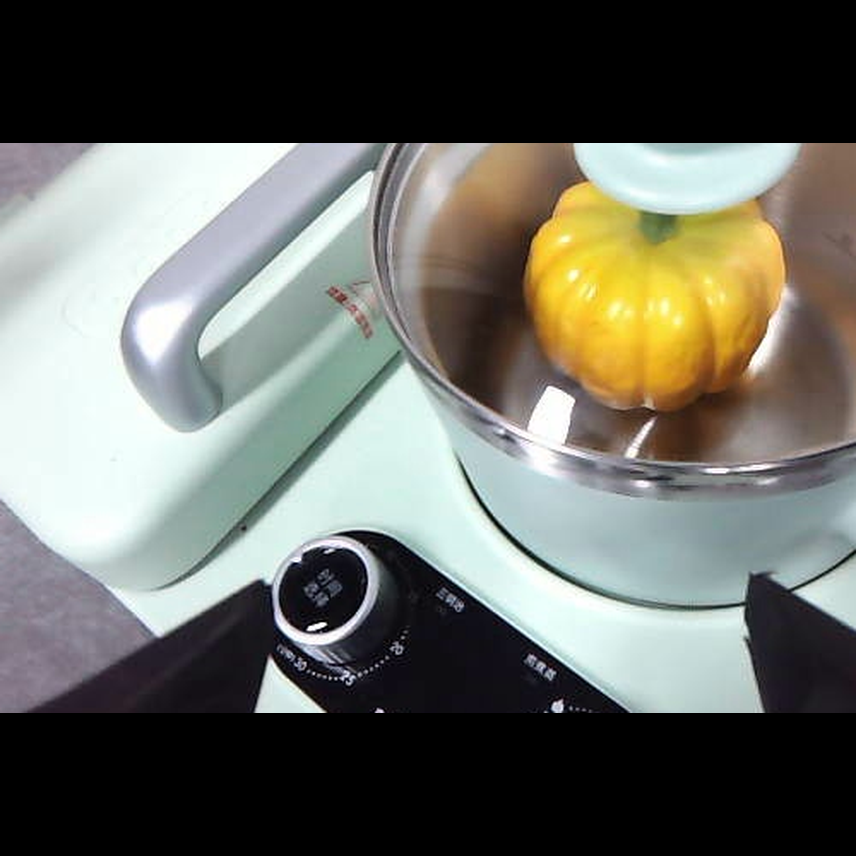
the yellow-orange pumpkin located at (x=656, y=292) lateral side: right
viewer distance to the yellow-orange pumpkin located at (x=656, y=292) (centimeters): 22.3
